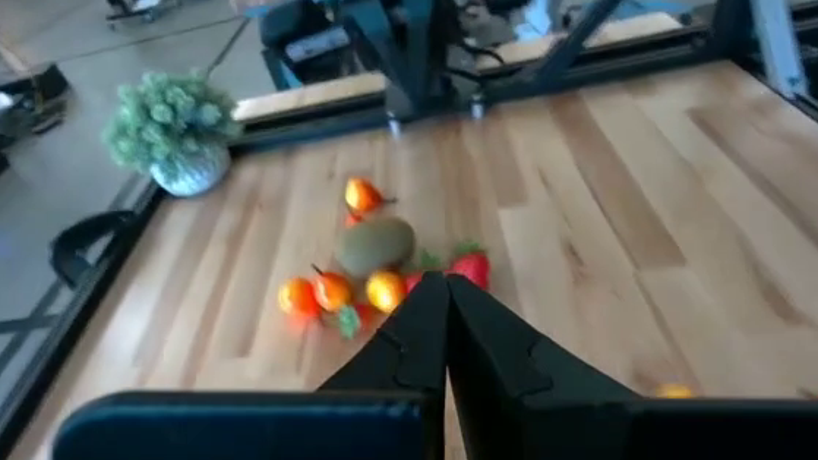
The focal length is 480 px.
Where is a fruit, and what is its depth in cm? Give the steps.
Location: (387, 295)
Endpoints: (370, 303), (398, 276)
Apparent span = √((398 - 370)² + (303 - 276)²) = 39 px
Real span ≈ 3.2 cm
Distance from the camera = focal length · real span / apparent span = 480 · 3.2 / 39 = 39.4 cm
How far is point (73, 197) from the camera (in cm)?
266.1
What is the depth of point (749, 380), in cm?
29.4
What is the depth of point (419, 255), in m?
0.41
